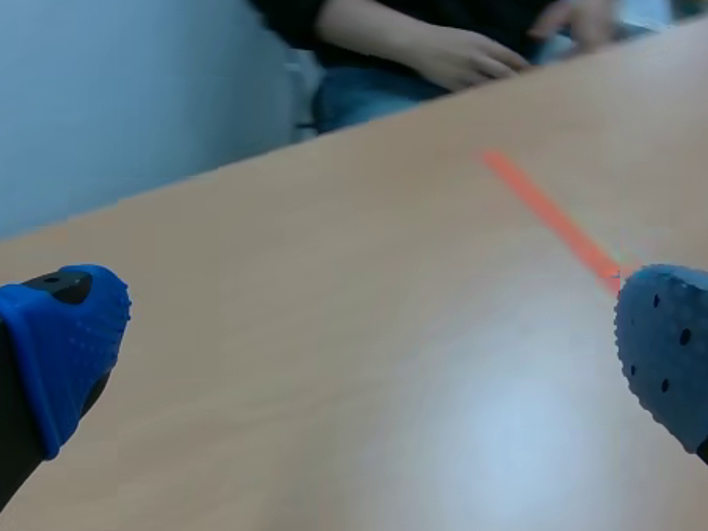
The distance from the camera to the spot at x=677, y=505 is 12.8 in.
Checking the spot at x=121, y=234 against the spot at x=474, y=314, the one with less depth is the spot at x=474, y=314.
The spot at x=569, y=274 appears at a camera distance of 17.0 in.
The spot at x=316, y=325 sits 16.6 in from the camera.
